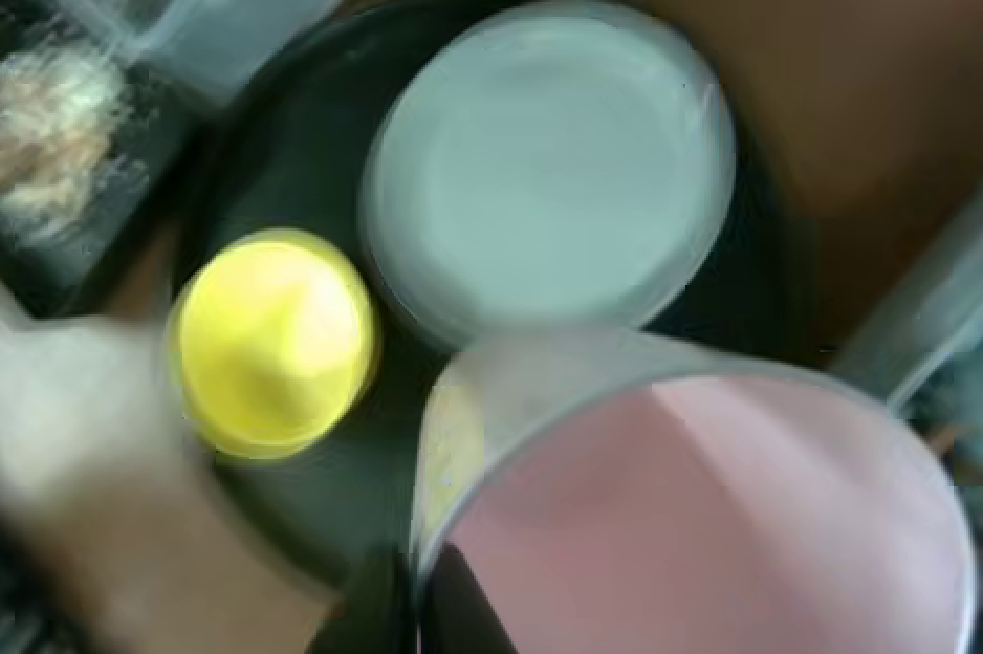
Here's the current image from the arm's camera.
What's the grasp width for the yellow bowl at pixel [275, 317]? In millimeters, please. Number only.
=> 116
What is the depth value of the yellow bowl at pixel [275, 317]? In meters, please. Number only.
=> 0.423
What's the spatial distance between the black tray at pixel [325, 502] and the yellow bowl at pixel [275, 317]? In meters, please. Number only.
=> 0.117
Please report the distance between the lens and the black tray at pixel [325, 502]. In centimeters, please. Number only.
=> 40.6
